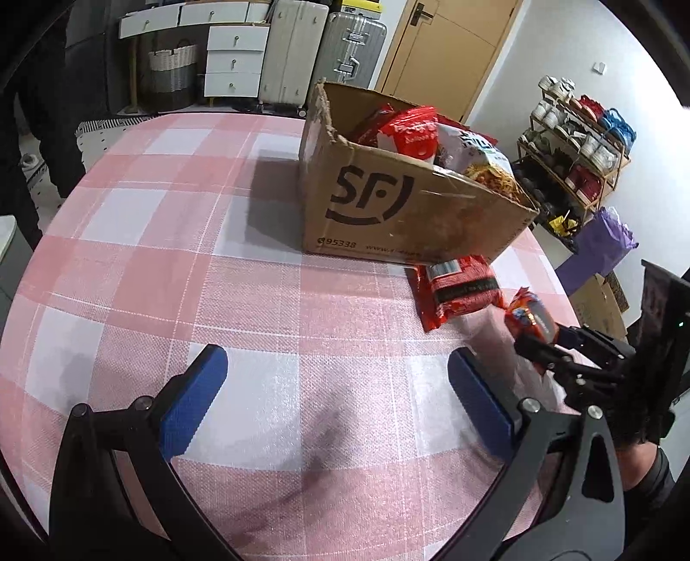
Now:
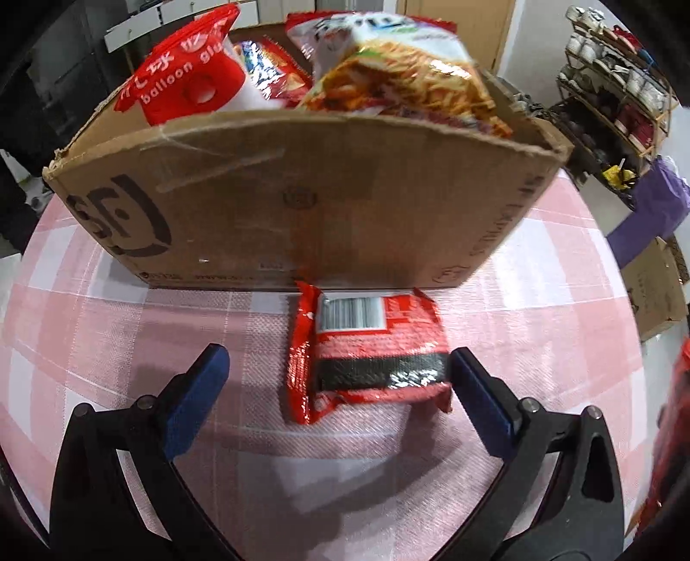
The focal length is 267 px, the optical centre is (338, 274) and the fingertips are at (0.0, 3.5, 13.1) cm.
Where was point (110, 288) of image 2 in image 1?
[253, 251]
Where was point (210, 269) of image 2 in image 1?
[384, 242]
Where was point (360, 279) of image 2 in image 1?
[443, 258]
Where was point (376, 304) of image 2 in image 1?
[454, 262]
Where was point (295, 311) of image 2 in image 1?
[413, 276]
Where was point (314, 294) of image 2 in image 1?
[421, 267]
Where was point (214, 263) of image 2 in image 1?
[392, 239]
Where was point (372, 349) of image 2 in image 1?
[458, 280]
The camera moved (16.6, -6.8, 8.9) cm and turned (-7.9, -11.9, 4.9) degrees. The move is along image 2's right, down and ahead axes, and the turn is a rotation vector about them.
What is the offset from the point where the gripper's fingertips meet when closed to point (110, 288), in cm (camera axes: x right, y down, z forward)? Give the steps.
In image 1: (253, 251)
Lens distortion: too large to triangulate
Depth ≈ 17.9 cm
Right of the camera ≈ -21.0 cm
Down from the camera ≈ 1.3 cm
From the fingertips = (right, down, depth) − fingertips = (-21.0, 1.3, 17.9) − (0.0, 3.5, 13.1) = (-21.0, -2.2, 4.8) cm
Between the fingers? no
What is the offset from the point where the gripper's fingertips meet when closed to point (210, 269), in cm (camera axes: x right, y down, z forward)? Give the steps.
In image 1: (384, 242)
Lens distortion: small
Corrected for the turn = (384, 242) rotated by (7.9, 11.9, -4.9) degrees = (441, 194)
Disparity in x = 441 − 210 = 231 px
Pixels from centre = 441 − 338 = 103 px
Depth = (focal length × move right − pixels from centre × move ahead) ÷ disparity = (267 × 16.6 − 103 × 8.9) ÷ 231 = (4432.2 − 916.7) ÷ 231 = 3515.5 ÷ 231 = 15.2 cm
Right of the camera ≈ -7.9 cm
Down from the camera ≈ -0.3 cm
From the fingertips = (right, down, depth) − fingertips = (-7.9, -0.3, 15.2) − (0.0, 3.5, 13.1) = (-7.9, -3.8, 2.1) cm
Between the fingers? no
